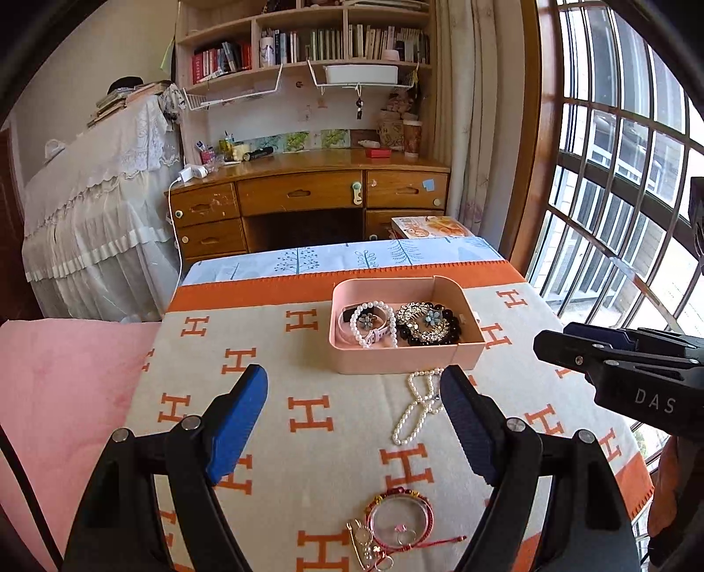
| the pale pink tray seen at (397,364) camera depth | 12 inches |
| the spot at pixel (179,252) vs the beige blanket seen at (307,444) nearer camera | the beige blanket seen at (307,444) |
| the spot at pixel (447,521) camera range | 7 inches |
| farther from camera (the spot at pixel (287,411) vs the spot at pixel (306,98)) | the spot at pixel (306,98) |
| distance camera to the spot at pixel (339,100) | 45 inches |
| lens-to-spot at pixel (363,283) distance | 15 inches |
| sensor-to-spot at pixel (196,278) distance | 19 inches |
